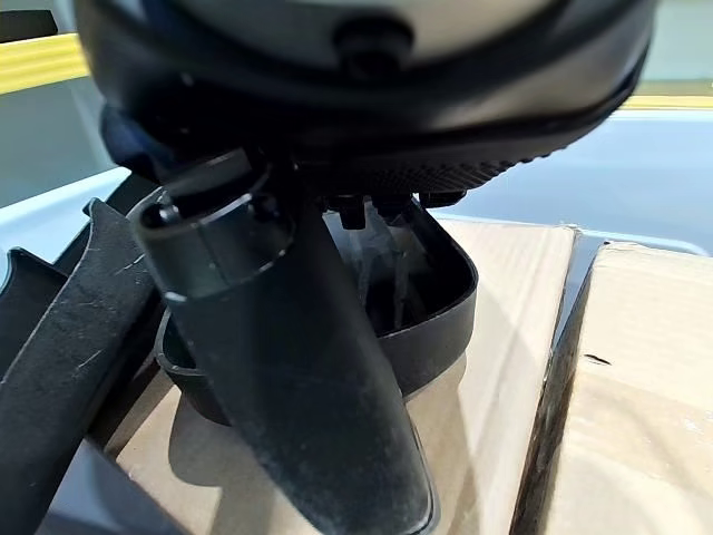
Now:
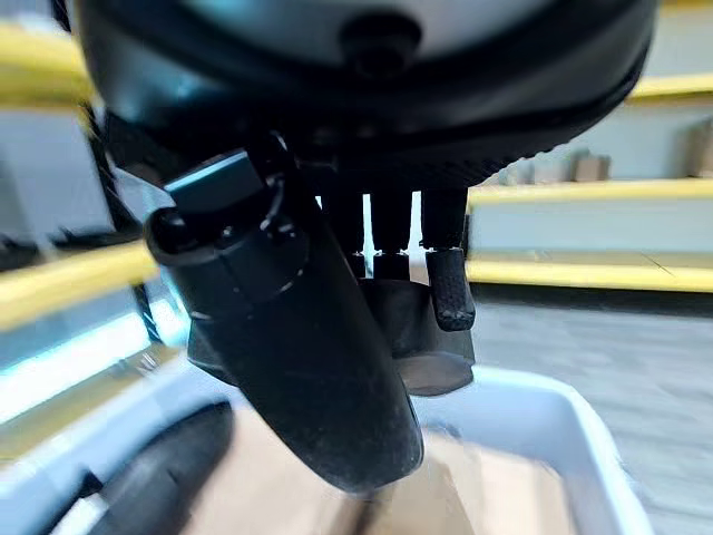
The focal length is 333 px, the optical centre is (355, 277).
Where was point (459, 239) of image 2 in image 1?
moved
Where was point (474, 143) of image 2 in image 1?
on the gripper
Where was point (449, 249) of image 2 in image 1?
moved
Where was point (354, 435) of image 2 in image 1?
on the gripper
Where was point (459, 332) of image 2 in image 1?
moved
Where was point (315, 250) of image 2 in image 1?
on the gripper
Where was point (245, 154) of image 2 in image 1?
on the gripper
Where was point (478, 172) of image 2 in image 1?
on the gripper
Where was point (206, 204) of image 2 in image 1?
on the gripper
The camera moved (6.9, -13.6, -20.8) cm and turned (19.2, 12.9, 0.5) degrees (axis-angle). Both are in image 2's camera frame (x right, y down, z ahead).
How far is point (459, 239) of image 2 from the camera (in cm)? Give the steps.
Match in image 1: it moved, so can't triangulate
Depth by eye ≈ 12.9 cm
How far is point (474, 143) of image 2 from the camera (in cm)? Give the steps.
Match in image 1: it moves with the camera, so can't triangulate
Depth by eye ≈ 6.1 cm
